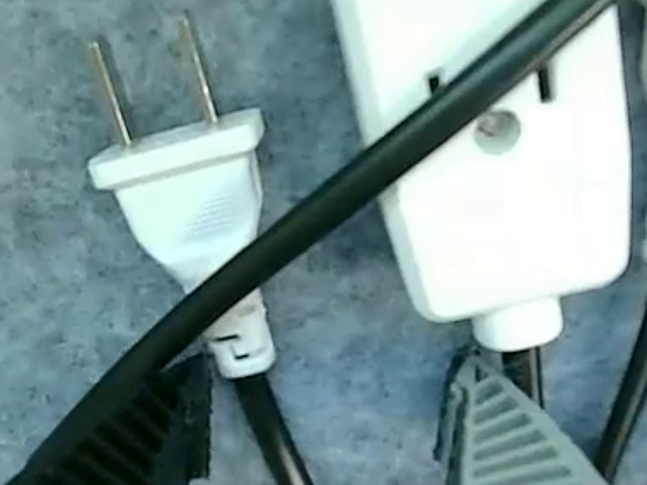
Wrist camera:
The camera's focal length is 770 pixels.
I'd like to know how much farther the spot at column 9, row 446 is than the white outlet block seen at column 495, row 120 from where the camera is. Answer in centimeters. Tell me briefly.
Around 2.5 cm, I think.
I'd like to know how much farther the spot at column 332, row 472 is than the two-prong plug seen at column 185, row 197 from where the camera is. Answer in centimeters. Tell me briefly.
Around 2.3 cm, I think.
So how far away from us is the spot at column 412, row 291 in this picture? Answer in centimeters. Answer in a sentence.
That's 9.5 cm.
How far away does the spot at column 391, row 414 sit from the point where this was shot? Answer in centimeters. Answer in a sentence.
It's about 11.4 cm away.
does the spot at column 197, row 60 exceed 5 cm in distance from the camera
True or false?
True
